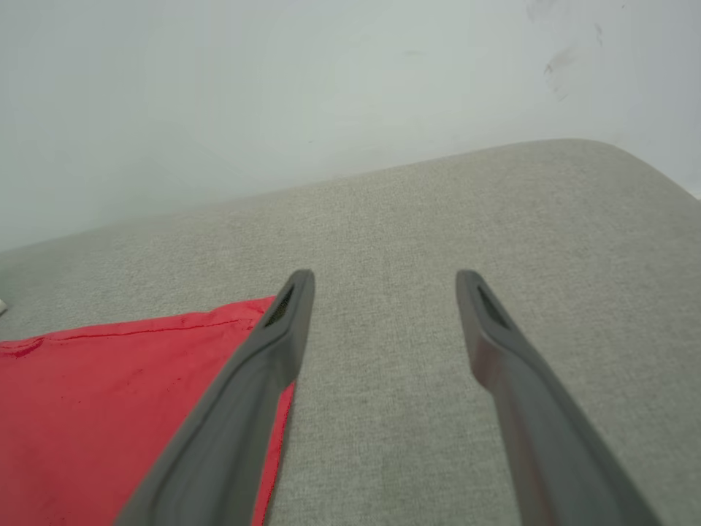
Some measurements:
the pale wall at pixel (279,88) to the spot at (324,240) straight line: 11.8 inches
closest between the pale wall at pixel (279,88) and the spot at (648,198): the spot at (648,198)
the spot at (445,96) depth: 19.4 inches
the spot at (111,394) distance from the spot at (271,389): 8.0 inches
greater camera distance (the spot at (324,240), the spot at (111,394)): the spot at (324,240)
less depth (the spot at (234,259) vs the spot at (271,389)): the spot at (271,389)
